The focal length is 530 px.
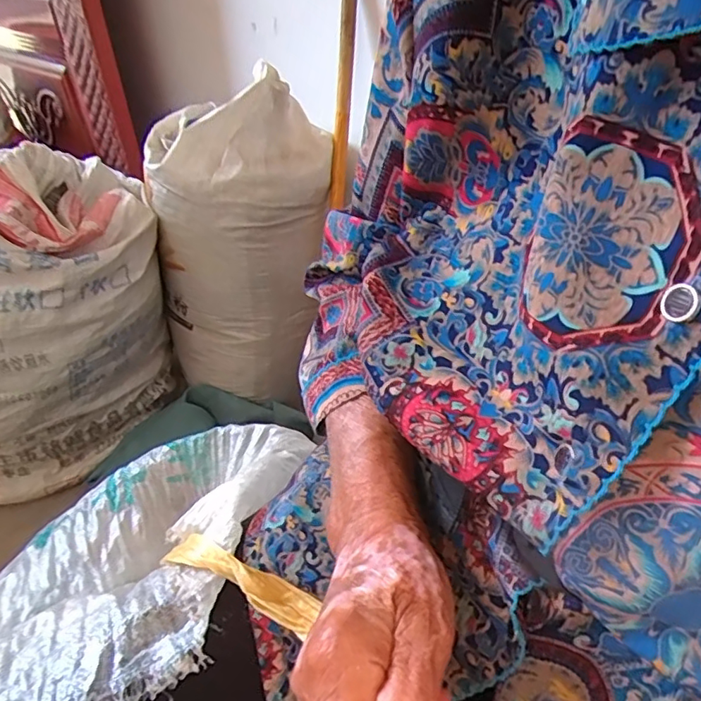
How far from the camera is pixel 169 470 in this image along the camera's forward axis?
56.5 cm

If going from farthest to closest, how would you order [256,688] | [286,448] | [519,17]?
1. [286,448]
2. [256,688]
3. [519,17]

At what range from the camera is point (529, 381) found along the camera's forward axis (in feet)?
0.711

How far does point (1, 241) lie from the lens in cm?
65.7

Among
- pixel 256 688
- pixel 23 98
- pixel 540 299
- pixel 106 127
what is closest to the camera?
pixel 540 299

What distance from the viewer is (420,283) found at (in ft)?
0.907

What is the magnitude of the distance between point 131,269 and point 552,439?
0.696 meters

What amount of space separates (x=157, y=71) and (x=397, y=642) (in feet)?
3.680

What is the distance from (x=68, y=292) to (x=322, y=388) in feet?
1.694

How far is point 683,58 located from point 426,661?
21.9 centimetres

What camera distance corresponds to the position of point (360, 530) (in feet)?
0.818

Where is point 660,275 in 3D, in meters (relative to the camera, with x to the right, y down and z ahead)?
(0.107, -0.026, 0.184)

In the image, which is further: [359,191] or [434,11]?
[359,191]

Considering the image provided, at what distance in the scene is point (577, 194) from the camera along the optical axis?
0.202 metres

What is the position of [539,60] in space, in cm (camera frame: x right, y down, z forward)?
(8.1, -12.5, 22.9)

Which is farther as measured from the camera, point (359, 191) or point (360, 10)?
point (360, 10)

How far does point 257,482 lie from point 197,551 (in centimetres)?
7.4

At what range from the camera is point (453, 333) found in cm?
25.6

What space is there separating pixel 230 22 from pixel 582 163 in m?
0.883

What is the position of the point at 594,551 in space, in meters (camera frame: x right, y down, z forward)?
(0.082, 0.068, 0.179)

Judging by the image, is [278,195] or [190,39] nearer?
[278,195]

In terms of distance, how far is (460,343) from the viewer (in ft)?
0.825

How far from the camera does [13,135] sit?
3.820 ft
